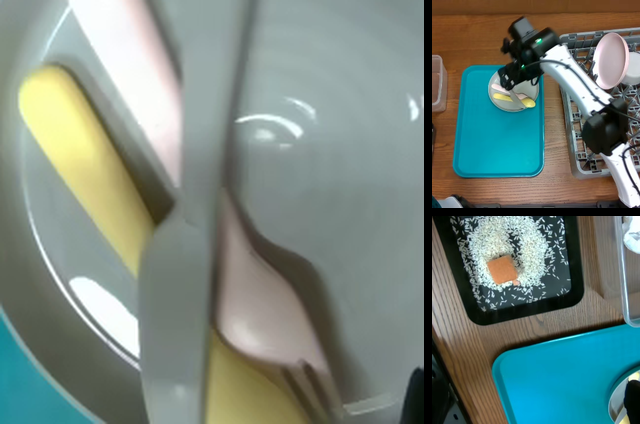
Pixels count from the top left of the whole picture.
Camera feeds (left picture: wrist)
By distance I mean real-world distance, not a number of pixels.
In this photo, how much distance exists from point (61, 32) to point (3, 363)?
123mm

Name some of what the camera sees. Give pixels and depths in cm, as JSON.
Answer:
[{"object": "grey utensil", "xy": [212, 44], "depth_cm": 18.8}, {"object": "yellow spoon", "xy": [86, 184], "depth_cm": 19.5}, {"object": "pale fork", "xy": [133, 44], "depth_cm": 18.9}]

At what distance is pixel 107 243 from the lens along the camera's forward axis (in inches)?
8.13

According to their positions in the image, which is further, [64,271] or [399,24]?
[64,271]

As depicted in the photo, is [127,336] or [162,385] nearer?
[162,385]

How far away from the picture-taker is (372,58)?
0.183 meters

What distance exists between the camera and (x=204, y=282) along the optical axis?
7.41 inches

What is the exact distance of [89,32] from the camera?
0.191m

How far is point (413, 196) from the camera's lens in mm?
189

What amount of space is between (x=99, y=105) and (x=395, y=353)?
0.114 meters

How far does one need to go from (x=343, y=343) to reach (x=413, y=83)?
78 mm

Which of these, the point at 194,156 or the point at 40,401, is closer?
the point at 194,156

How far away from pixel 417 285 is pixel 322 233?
0.029 m

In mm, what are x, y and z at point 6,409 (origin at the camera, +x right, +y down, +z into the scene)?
(-77, 74, 236)

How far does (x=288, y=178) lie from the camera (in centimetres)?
19.4

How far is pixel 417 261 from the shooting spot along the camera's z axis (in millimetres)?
192

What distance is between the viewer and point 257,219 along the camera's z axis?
19.8 centimetres

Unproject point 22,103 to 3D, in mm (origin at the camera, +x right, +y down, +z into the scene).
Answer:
(-60, -34, 195)
